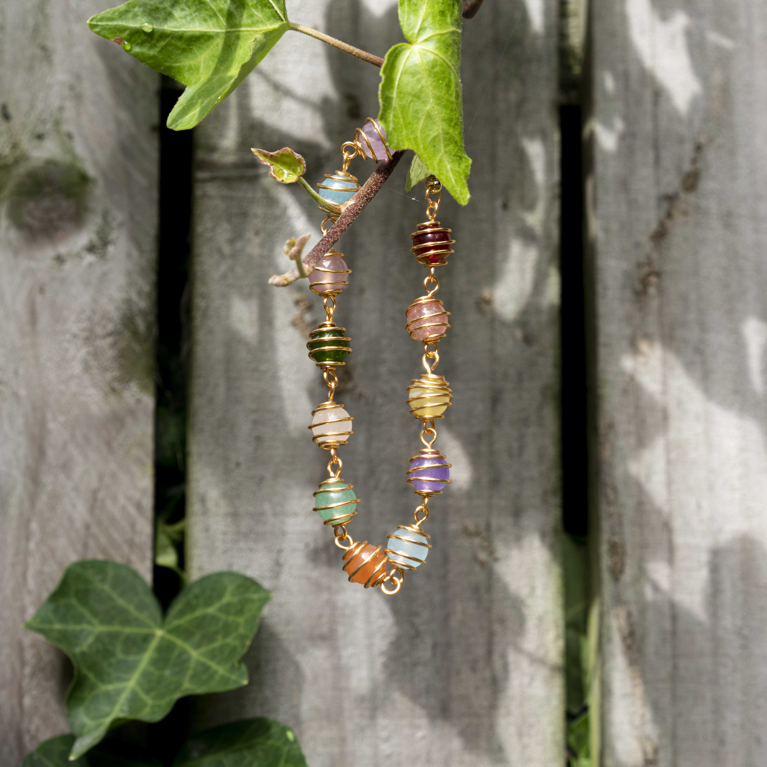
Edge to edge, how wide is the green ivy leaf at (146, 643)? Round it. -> 5cm
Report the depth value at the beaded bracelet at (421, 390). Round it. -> 16cm
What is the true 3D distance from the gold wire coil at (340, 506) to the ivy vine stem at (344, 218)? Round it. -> 6cm
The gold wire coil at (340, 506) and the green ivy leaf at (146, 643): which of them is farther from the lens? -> the green ivy leaf
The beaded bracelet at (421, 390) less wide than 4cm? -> yes
